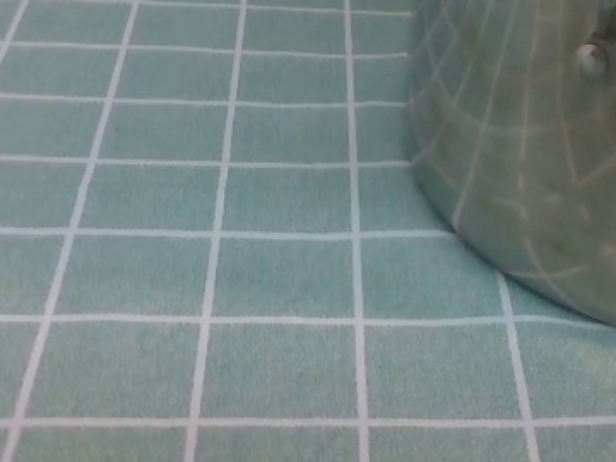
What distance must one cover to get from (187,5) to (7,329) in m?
0.209

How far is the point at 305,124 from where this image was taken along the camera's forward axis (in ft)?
1.371

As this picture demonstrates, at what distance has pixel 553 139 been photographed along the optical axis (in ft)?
0.994

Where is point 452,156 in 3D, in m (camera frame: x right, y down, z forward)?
(0.049, -0.025, 0.350)

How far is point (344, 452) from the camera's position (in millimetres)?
297

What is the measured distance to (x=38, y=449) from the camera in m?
0.298

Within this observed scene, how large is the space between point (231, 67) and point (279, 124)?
0.149 feet

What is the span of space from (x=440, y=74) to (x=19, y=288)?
15.4cm

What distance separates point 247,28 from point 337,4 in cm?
4.9

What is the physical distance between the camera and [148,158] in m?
0.398

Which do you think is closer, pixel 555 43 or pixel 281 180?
pixel 555 43

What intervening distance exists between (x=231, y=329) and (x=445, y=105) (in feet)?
0.336

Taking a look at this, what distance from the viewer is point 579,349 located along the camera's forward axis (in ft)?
1.074

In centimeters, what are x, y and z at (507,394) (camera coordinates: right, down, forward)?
(6.1, 5.0, 31.3)

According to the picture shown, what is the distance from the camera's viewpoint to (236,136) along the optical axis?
410 mm

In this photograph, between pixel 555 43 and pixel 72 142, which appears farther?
pixel 72 142

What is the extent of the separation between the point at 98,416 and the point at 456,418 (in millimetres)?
104

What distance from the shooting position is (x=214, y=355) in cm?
32.4

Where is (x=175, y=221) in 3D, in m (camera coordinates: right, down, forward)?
(-0.047, -0.003, 0.371)

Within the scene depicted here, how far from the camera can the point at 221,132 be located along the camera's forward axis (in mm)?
412
